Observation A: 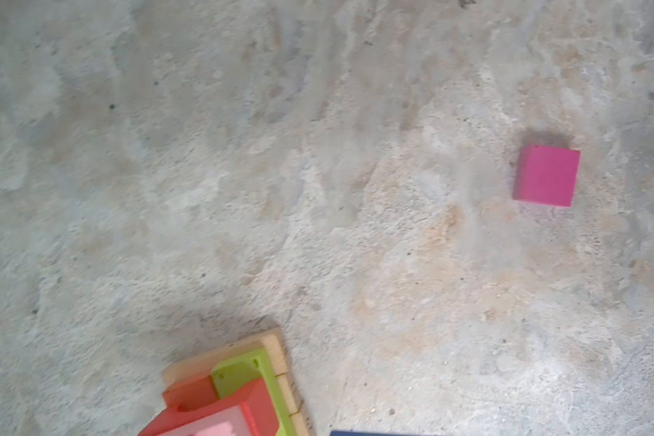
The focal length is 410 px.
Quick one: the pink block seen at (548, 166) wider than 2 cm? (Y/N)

Y.

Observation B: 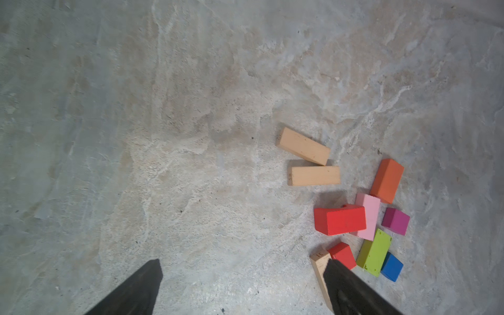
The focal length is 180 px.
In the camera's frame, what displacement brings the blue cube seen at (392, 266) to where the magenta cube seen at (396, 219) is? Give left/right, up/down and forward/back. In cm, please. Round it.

1 cm to the right, 6 cm up, 0 cm forward.

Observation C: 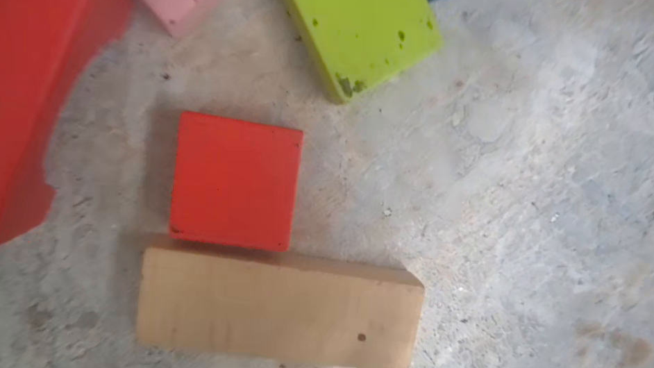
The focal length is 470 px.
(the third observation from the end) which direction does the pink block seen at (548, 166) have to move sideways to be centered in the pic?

Left.

